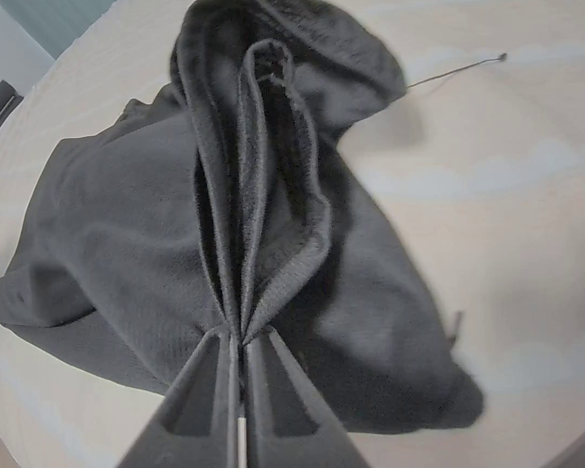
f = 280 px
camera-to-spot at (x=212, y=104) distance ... 104 millimetres.
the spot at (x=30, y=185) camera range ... 269 millimetres.
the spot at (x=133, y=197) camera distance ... 129 millimetres.
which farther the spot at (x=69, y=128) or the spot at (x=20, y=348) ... The spot at (x=69, y=128).
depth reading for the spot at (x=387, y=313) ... 98 millimetres.
